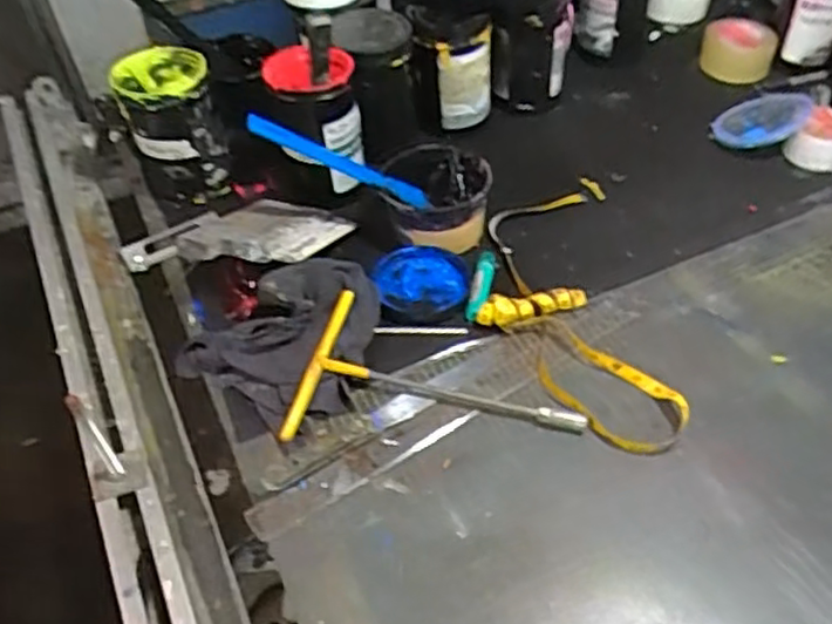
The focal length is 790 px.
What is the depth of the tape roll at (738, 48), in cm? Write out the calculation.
Opposite edges: (700, 51), (776, 51)
Physical size ≈ 12.0 cm
Size in pixels = 776 − 700 = 76 px
Distance = focal length × physical size / size in pixels = 790 × 12.0 / 76 = 124.7 cm
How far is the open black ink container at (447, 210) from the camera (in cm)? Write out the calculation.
Opposite edges: (437, 142), (437, 247)
Physical size ≈ 13.0 cm
Size in pixels = 247 − 142 = 105 px
Distance = focal length × physical size / size in pixels = 790 × 13.0 / 105 = 97.8 cm
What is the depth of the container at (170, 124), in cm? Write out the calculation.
Opposite edges: (151, 45), (194, 204)
Physical size ≈ 20.4 cm
Size in pixels = √((194 − 151)² + (204 − 45)²) = 165 px
Distance = focal length × physical size / size in pixels = 790 × 20.4 / 165 = 97.7 cm
